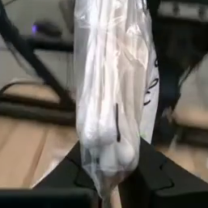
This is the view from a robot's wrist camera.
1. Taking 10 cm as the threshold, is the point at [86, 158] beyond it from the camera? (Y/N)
N
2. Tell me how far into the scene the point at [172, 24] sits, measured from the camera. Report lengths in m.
0.224 m
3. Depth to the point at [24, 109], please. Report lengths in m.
0.589 m
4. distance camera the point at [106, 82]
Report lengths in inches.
2.8 in
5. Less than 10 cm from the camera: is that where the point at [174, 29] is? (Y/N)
N
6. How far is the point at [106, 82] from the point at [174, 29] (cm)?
17.8 cm
